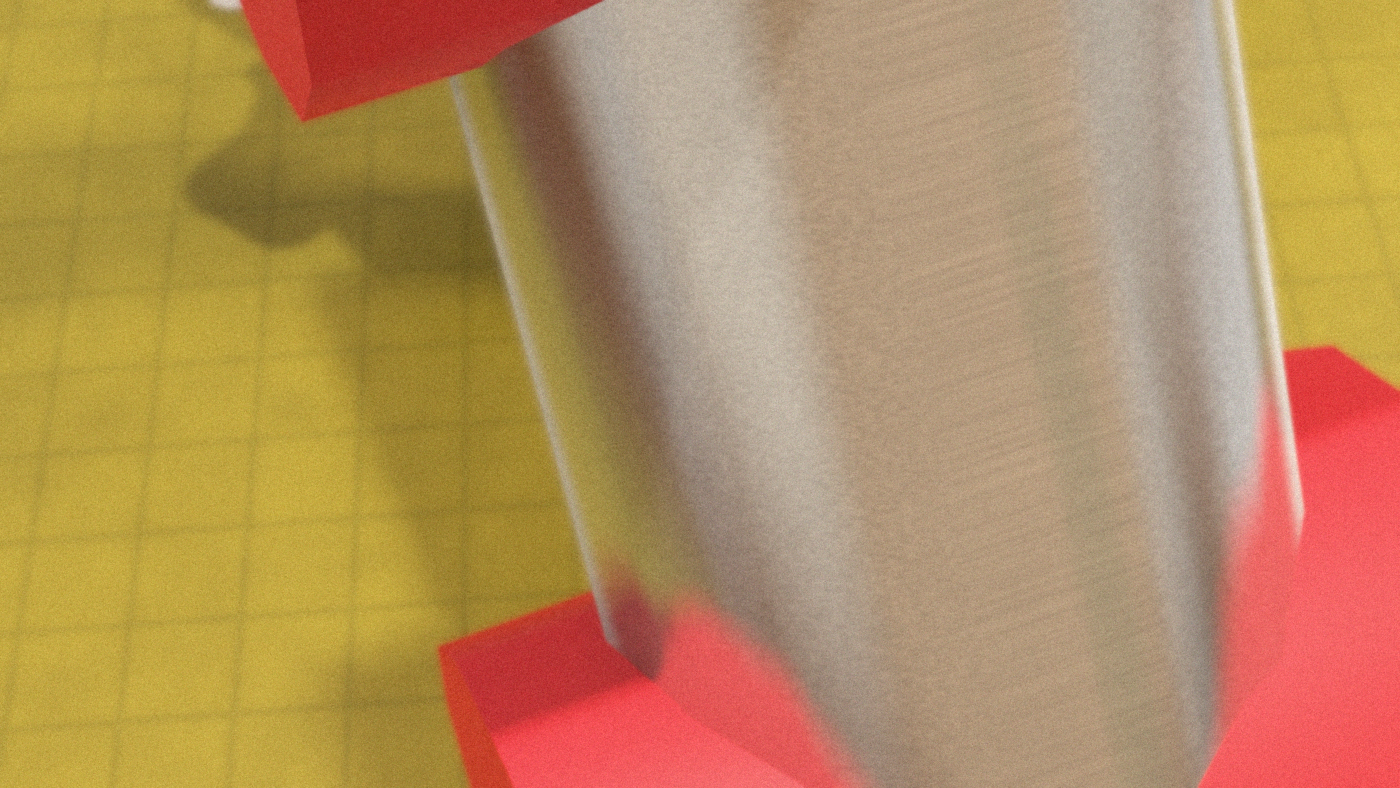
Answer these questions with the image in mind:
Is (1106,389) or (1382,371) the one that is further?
(1382,371)

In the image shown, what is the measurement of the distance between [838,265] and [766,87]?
1.9 centimetres

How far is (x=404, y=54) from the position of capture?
0.214 m

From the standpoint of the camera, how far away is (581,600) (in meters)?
0.300

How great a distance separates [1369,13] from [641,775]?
17.67 inches

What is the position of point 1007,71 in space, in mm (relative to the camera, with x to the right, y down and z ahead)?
(28, -30, 222)

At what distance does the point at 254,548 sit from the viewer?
21.70 inches

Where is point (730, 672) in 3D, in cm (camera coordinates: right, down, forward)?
(0.3, 2.9, 25.5)

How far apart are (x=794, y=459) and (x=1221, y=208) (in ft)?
0.166

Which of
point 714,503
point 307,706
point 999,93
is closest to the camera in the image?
point 999,93

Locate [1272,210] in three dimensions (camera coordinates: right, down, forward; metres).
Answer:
(0.142, -0.046, 0.600)

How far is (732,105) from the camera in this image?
0.222 meters

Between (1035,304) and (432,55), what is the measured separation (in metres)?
0.062

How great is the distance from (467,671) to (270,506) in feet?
0.952

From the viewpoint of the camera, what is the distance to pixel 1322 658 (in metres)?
0.263

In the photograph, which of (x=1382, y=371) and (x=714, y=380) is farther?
(x=1382, y=371)

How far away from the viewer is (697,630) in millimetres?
255

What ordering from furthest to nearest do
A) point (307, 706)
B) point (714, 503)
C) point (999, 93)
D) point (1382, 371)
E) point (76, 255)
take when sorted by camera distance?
point (76, 255)
point (1382, 371)
point (307, 706)
point (714, 503)
point (999, 93)

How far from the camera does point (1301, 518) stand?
27.4 cm

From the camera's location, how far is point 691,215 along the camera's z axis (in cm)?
22.8

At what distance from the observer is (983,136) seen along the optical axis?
8.81 inches

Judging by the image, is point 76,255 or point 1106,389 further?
point 76,255

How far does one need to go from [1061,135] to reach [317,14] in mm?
70
